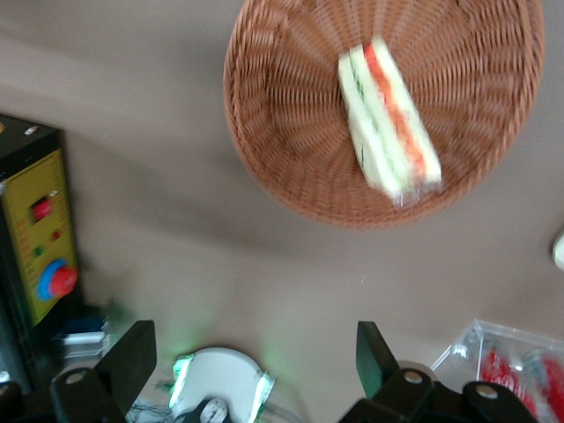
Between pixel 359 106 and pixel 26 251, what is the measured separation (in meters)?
0.422

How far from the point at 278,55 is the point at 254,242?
0.258m

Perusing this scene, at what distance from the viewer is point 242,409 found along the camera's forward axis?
1.922 feet

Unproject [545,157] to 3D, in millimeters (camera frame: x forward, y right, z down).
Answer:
(397, 305, -69)

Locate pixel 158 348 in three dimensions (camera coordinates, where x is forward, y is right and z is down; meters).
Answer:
(0.670, -0.249, 0.261)

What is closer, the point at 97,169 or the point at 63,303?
the point at 97,169

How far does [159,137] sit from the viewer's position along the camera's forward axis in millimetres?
426

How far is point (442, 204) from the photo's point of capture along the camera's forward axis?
38.0 cm

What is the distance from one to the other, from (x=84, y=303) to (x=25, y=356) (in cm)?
12.9

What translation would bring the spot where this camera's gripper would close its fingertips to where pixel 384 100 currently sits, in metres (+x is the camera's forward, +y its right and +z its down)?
(0.147, 0.103, -0.158)

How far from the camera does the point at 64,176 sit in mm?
459

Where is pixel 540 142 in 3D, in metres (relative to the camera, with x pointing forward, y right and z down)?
(0.388, 0.293, -0.084)

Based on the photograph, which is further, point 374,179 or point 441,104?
point 441,104

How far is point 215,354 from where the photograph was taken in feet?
2.033

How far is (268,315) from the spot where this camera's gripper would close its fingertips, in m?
0.443

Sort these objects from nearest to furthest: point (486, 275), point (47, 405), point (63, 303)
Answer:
point (47, 405)
point (486, 275)
point (63, 303)

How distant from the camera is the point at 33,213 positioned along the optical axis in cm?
40.9

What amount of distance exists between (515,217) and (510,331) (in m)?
0.235

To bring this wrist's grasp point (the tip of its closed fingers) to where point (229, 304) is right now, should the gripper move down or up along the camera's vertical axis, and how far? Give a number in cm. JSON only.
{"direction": "down", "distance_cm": 9.8}

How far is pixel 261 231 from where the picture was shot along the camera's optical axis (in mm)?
492

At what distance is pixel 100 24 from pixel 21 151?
6.35 inches

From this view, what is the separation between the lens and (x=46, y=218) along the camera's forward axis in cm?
43.4

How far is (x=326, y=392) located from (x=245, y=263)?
1.212 ft

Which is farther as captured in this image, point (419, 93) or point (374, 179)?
point (419, 93)

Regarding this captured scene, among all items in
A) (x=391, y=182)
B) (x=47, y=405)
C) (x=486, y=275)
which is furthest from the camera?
(x=486, y=275)

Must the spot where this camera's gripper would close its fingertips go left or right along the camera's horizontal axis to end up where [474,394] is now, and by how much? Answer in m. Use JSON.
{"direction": "right", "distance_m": 0.065}

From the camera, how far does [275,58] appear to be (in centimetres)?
35.7
